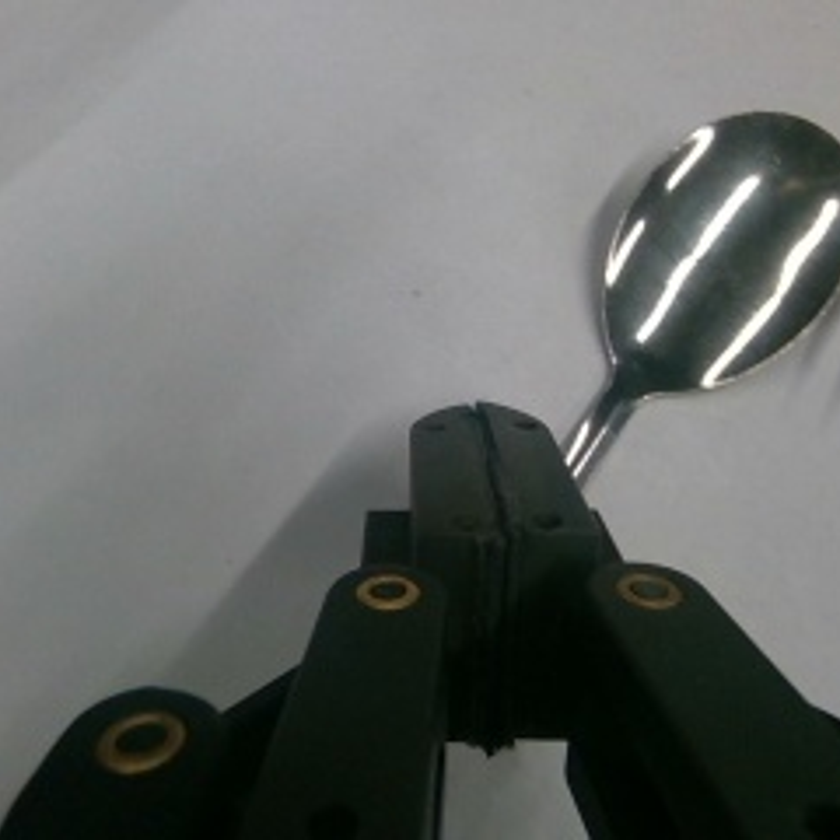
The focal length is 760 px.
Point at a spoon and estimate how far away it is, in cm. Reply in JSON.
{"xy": [733, 246], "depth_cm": 12.5}
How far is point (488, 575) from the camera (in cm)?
7.6
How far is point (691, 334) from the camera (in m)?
0.125
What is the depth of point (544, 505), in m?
0.079
